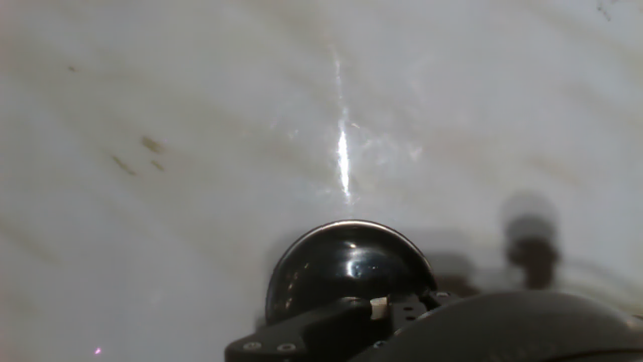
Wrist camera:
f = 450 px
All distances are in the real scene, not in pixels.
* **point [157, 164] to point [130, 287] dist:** 6 centimetres
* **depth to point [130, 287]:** 22 centimetres
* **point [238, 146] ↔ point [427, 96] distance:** 10 centimetres
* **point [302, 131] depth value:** 22 centimetres
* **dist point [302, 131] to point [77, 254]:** 12 centimetres
